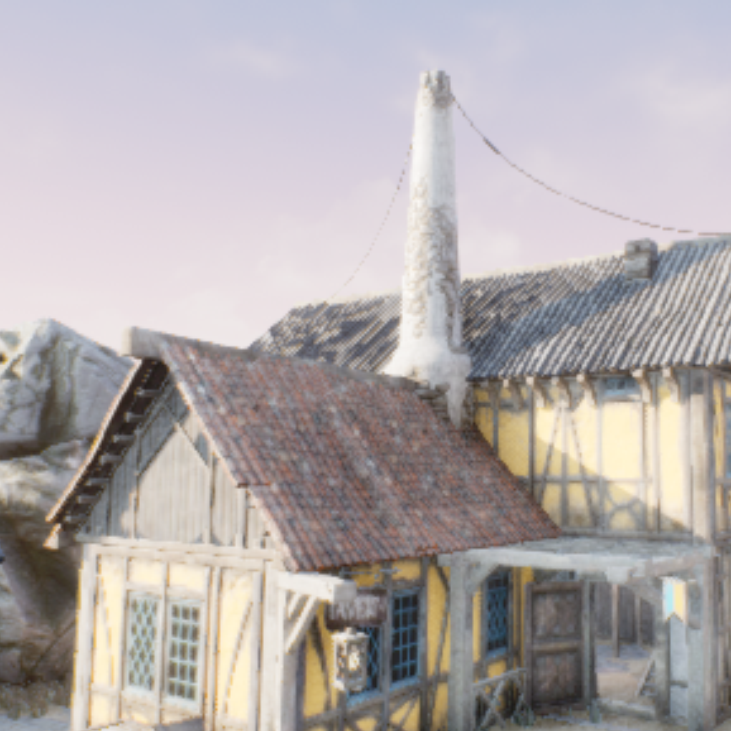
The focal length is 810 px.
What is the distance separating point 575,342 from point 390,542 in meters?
5.89

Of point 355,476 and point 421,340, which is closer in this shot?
point 355,476

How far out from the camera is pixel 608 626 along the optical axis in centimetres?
1925

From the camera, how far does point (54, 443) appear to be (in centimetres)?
1731

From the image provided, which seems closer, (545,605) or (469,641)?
(469,641)

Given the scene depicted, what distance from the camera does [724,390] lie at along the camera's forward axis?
1355 cm

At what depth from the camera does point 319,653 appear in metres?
10.1

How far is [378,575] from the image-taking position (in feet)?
33.4

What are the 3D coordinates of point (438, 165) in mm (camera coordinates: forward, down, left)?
(16096, -3928, -1540)

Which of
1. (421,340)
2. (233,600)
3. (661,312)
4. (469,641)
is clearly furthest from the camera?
(421,340)

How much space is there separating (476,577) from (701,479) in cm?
415

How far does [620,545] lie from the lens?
493 inches

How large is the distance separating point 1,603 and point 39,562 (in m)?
0.99

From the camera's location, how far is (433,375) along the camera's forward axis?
49.8 feet

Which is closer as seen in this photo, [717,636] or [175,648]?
[175,648]

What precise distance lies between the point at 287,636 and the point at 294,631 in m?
0.23

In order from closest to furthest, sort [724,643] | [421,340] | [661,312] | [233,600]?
[233,600] → [724,643] → [661,312] → [421,340]

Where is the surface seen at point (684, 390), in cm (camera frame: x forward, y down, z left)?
(1303, 44, -541)

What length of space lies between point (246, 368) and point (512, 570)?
18.6ft

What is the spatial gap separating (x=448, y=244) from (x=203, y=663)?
9.01 m

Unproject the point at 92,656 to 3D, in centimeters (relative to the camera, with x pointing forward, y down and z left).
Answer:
(1202, 414, 376)

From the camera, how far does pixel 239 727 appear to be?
9912 millimetres

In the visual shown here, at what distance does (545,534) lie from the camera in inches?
541
